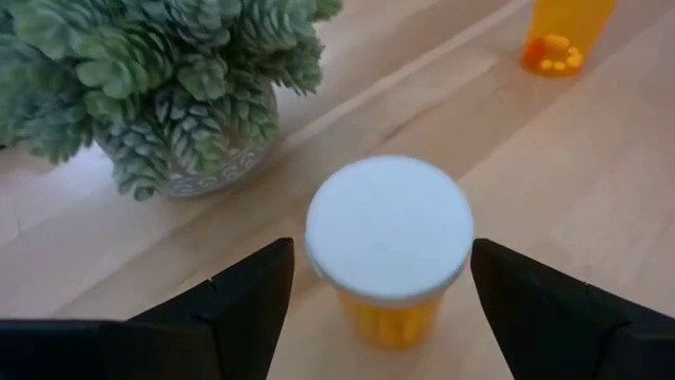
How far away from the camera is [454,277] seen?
8.3cm

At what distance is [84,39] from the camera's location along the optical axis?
3.68 inches

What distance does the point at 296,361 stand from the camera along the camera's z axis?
134 millimetres

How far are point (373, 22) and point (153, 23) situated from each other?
0.729 ft

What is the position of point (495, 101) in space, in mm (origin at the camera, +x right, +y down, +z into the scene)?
(95, -56, 209)

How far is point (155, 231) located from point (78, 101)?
8.2cm

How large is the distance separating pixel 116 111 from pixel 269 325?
8.8cm

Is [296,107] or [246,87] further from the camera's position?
[296,107]

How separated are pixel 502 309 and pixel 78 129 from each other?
0.148 meters

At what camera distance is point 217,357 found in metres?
0.061

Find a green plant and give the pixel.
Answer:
[158,86]

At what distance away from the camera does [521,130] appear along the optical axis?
0.631 feet

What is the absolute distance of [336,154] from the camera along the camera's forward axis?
7.87 inches

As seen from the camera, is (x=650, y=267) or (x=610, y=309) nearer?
(x=610, y=309)

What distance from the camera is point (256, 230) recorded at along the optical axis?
174mm

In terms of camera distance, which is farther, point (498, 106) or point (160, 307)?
point (498, 106)

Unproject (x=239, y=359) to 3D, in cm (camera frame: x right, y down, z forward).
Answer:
(-2.1, 3.4, 7.0)

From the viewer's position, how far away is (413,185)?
0.317 feet
